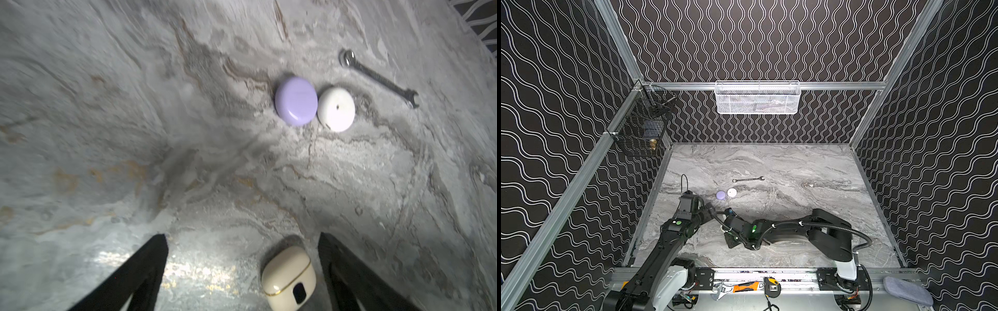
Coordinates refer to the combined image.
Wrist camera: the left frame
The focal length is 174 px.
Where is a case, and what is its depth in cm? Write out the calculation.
Position in the image: (289, 275)
Edges: (263, 290), (314, 269)
Span in pixels = sqrt((314 - 263)^2 + (290 - 269)^2) = 55 px
Physical span: about 5.5 cm
Depth = focal length * physical span / span in pixels = 174 * 5.5 / 55 = 17.4 cm
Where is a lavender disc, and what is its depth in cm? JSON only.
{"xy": [296, 101], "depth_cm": 18.1}
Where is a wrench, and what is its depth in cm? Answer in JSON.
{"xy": [376, 78], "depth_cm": 26.0}
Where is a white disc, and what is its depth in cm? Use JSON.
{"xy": [336, 109], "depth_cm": 19.8}
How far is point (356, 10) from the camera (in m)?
0.26
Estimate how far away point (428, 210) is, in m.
0.28
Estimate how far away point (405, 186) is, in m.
0.27
